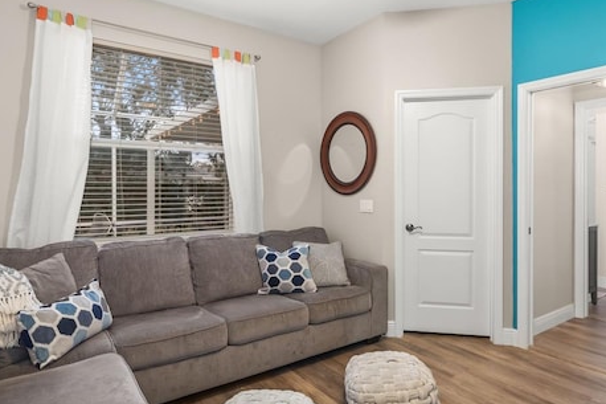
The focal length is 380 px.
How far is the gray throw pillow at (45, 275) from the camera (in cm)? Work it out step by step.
Edge pixels: (32, 288), (71, 271)
Physical span: about 24.0 cm
Apparent span = sqrt((71 - 32)^2 + (288 - 271)^2) = 43 px
Distance from the camera = focal length * physical span / apparent span = 380 * 24.0 / 43 = 212.1 cm
